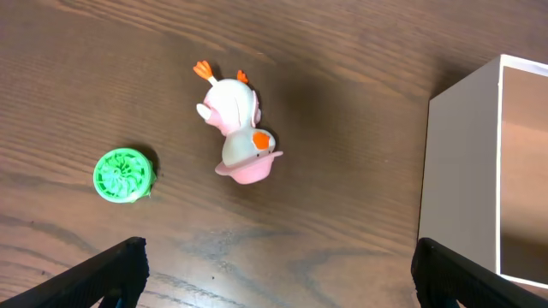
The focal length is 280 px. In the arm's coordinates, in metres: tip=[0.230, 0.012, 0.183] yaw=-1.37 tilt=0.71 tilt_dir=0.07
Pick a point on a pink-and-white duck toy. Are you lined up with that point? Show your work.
Pink-and-white duck toy: at (238, 141)
Going straight down, the gripper lands at: (253, 234)
Offset right in the image ≈ -0.018 m
Offset up in the image ≈ 0.083 m
Image right, in the arm's axes = (cos(yaw), sin(yaw)) = (cos(-1.37), sin(-1.37)) = (0.199, -0.980)
Image up, in the arm's axes = (-sin(yaw), cos(yaw)) = (0.980, 0.199)
Move = offset right · image right + offset up · image up = -0.018 · (0.199, -0.980) + 0.083 · (0.980, 0.199) = (0.078, 0.034) m
Target = tip + move = (0.230, 0.012) + (0.078, 0.034) = (0.308, 0.046) m
Distance to move = √(0.078² + 0.034²) = 0.085 m
Lined up (within 0.02 m)? 0.085 ≥ 0.02, so no
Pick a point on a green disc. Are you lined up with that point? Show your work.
Green disc: at (125, 174)
Going straight down, the gripper lands at: (253, 234)
Offset right in the image ≈ -0.122 m
Offset up in the image ≈ 0.054 m
Image right, in the arm's axes = (cos(yaw), sin(yaw)) = (cos(-1.37), sin(-1.37)) = (0.199, -0.980)
Image up, in the arm's axes = (-sin(yaw), cos(yaw)) = (0.980, 0.199)
Move = offset right · image right + offset up · image up = -0.122 · (0.199, -0.980) + 0.054 · (0.980, 0.199) = (0.029, 0.130) m
Target = tip + move = (0.230, 0.012) + (0.029, 0.130) = (0.259, 0.142) m
Distance to move = √(0.029² + 0.130²) = 0.133 m
Lined up (within 0.02 m)? 0.133 ≥ 0.02, so no
